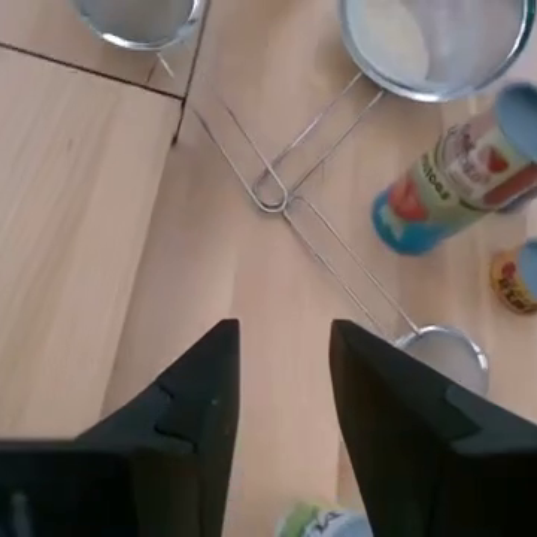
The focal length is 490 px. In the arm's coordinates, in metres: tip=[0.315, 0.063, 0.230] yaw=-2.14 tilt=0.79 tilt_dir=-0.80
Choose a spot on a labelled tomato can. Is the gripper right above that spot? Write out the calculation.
Labelled tomato can: at (534, 276)
Spot straight below the gripper: (178, 433)
Gap right in the picture ≈ 0.300 m
Gap up in the picture ≈ 0.135 m
Picture right, in the arm's axes = (cos(yaw), sin(yaw)) = (cos(-2.14), sin(-2.14)) = (-0.539, -0.842)
Picture up, in the arm's axes = (-sin(yaw), cos(yaw)) = (0.842, -0.539)
Move = gap right · picture right + gap up · picture up = 0.300 · (-0.539, -0.842) + 0.135 · (0.842, -0.539) = (-0.048, -0.325) m
Target = tip + move = (0.315, 0.063) + (-0.048, -0.325) = (0.267, -0.262) m
Distance to move = √((-0.048)² + (-0.325)²) = 0.329 m
Lined up (within 0.02 m)? 0.329 ≥ 0.02, so no
